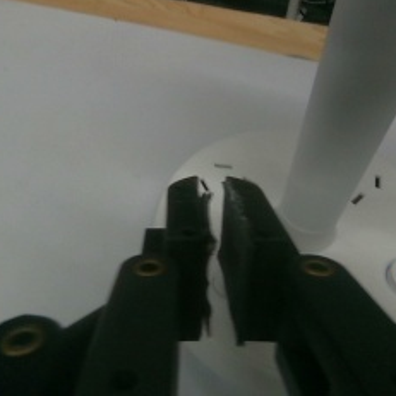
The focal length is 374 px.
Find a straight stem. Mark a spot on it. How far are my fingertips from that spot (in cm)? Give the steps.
Where the fingertips would meet: pixel (203, 211), depth ≈ 11.2 cm
Straight stem: pixel (362, 96), depth ≈ 8.7 cm
Ahead = object depth - fingertip depth = 8.7 - 11.2 = -2.5 cm
Right of the fingertips ≈ 3.5 cm
Down from the fingertips ≈ -2.8 cm
Total distance = sqrt(ahead^2 + right^2 + down^2) = sqrt((-2.5)^2 + 3.5^2 + (-2.8)^2) = 5.1 cm
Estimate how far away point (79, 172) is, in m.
0.203
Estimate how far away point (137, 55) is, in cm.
27.6
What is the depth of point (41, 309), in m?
0.155
